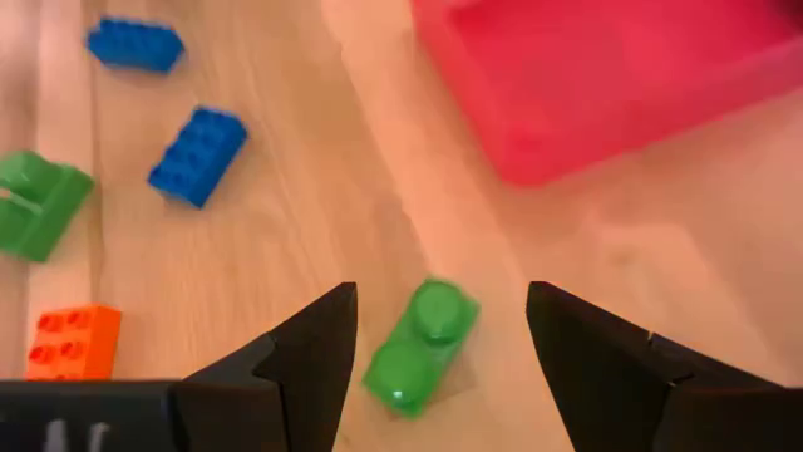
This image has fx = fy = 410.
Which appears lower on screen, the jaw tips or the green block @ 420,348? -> The green block @ 420,348
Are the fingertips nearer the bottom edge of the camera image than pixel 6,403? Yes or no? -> No
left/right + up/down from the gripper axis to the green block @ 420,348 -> 0.3 centimetres to the left and 5.3 centimetres down
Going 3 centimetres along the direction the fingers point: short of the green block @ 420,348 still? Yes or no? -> Yes
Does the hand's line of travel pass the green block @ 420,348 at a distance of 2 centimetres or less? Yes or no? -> No
